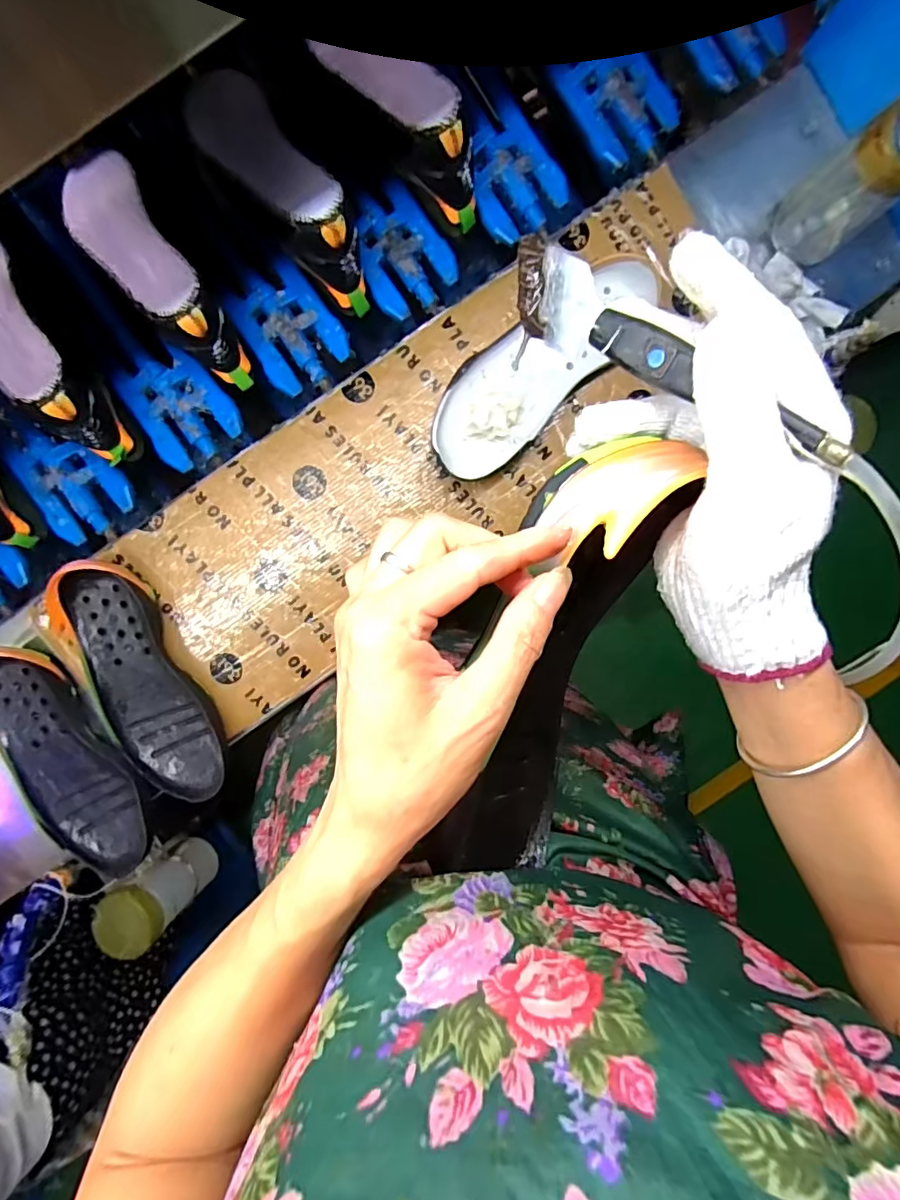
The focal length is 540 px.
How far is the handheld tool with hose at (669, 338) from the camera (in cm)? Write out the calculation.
Edge pixels: (518, 275), (842, 464)
Physical span parallel to the image plane ≈ 15.7 cm
Apparent span = √((842 − 518)² + (464 − 275)²) = 375 px
Depth = focal length × physical span / apparent span = 540 × 15.7 / 375 = 22.6 cm
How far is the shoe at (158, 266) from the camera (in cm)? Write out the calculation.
Edge pixels: (92, 154), (241, 391)
Physical span parallel to the image plane ≈ 26.8 cm
Apparent span = √((241 − 92)² + (391 − 154)²) = 280 px
Depth = focal length × physical span / apparent span = 540 × 26.8 / 280 = 51.7 cm
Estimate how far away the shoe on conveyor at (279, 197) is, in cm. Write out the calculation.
Edge pixels: (189, 86), (371, 307)
Physical span parallel to the image plane ≈ 27.4 cm
Apparent span = √((371 − 189)² + (307 − 86)²) = 286 px
Depth = focal length × physical span / apparent span = 540 × 27.4 / 286 = 51.7 cm
